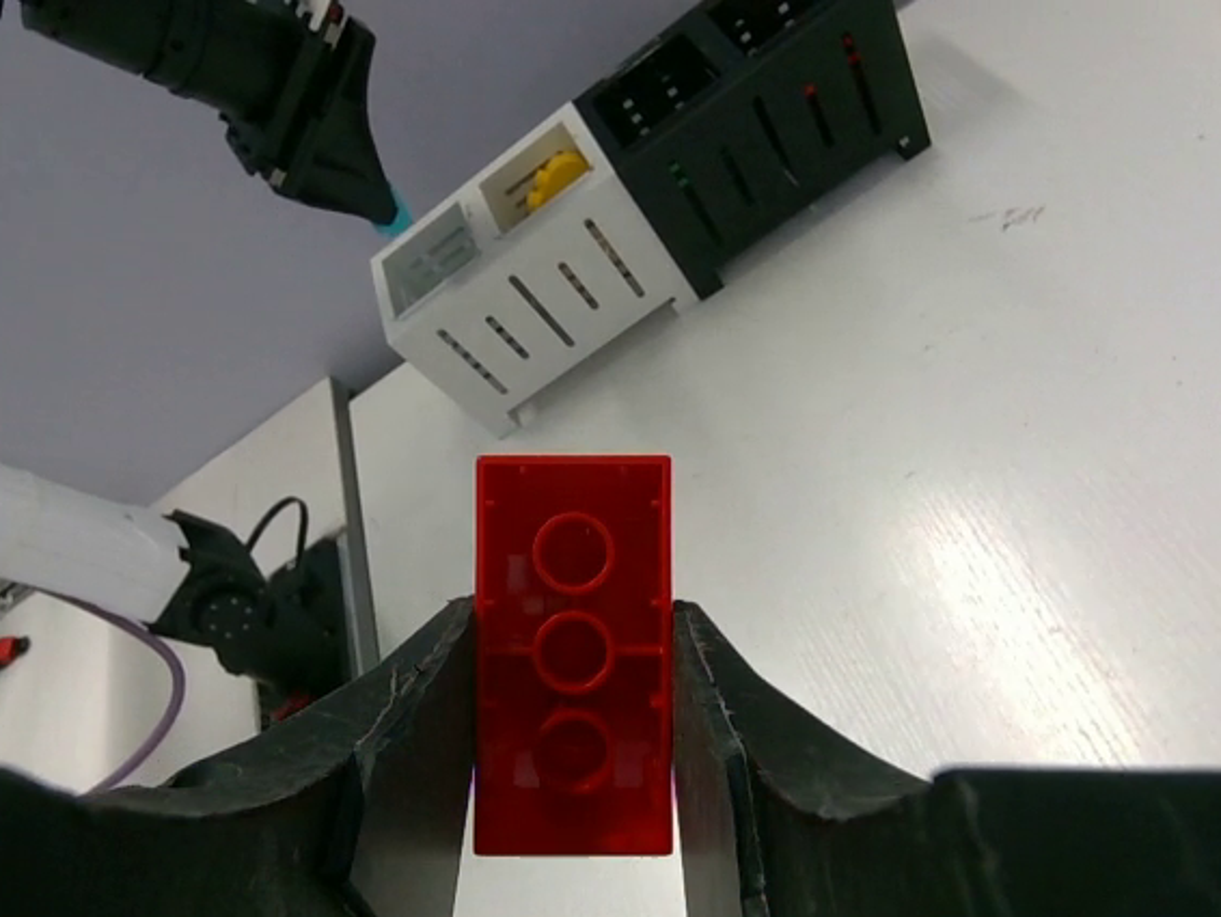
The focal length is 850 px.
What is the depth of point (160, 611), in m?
0.530
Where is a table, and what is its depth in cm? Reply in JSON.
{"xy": [1021, 477], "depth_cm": 44.6}
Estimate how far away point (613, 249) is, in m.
0.569
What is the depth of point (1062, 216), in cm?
50.2
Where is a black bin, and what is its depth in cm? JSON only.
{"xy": [762, 130], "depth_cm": 53.2}
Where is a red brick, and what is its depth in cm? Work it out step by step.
Position in the image: (572, 607)
Edge pixels: (573, 456), (573, 855)
Size in pixels = 855 - 456 = 399 px
Physical size: about 6.4 cm
Distance from the camera = focal length * physical size / size in pixels = 850 * 6.4 / 399 = 13.6 cm
